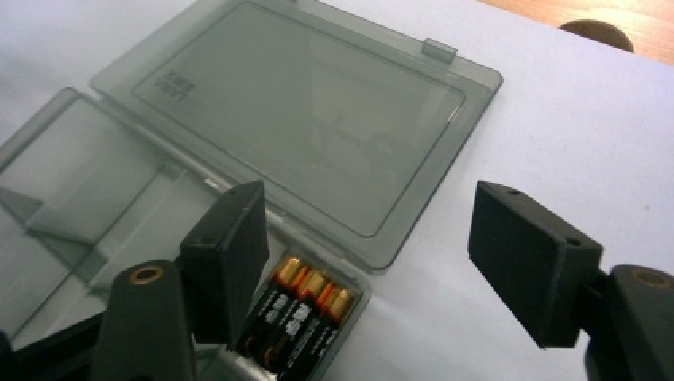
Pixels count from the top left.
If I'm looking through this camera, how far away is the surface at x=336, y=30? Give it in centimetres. 23.1 cm
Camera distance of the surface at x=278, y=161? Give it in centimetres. 20.0 cm
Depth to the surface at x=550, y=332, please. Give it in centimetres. 7.2 cm
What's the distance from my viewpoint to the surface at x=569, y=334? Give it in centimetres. 7.2 cm
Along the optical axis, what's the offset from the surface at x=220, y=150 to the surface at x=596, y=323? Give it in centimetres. -14.3 cm
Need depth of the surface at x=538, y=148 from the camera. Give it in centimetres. 18.6 cm
